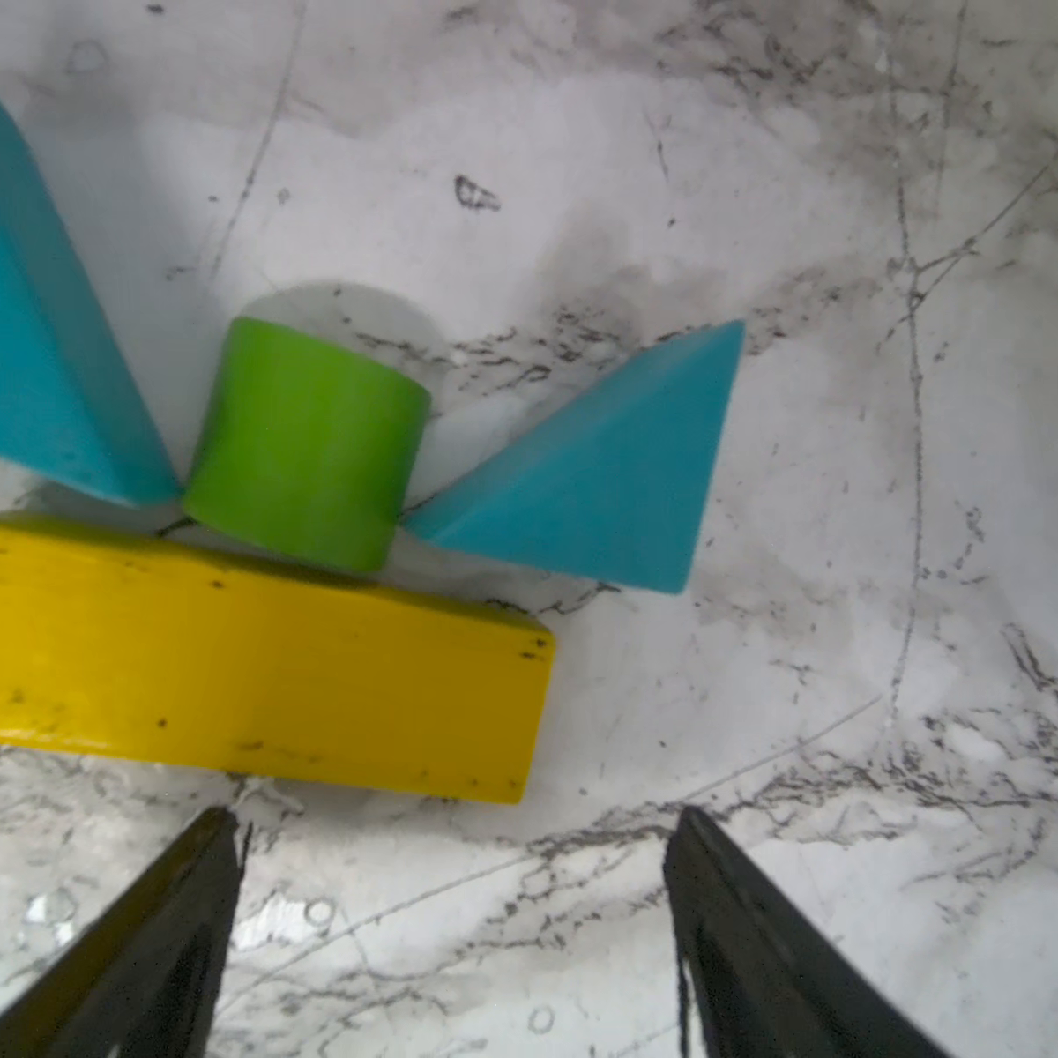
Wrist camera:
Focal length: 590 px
As a diptych made by cutting this image in two, which panel omits the yellow bar, right or left?
=> right
A tight bounding box around the green stub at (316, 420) must grow to also include the yellow bar. Which side edge has to be pushed outward, the right or left one?
=> left
If a divider is placed between the teal triangle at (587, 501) and the green stub, on which side of it in the image does the green stub end up, left or right?
=> left
